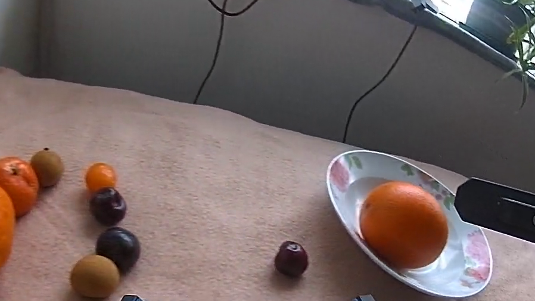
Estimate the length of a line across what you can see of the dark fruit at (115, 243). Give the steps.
Physical span ≈ 2.7 cm
Endpoints: (102, 233), (137, 260)
Span in the image = √((137 − 102)² + (260 − 233)²) = 44 px
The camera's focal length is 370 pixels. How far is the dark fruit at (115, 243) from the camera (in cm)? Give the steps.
Distance = focal length × physical span / span in the image = 370 × 2.7 / 44 = 22.7 cm
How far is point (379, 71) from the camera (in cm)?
51.2
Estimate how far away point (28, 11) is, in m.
0.389
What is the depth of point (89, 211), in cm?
24.1
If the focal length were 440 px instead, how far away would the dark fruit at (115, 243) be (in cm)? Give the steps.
Distance = focal length × physical span / span in the image = 440 × 2.7 / 44 = 27.0 cm
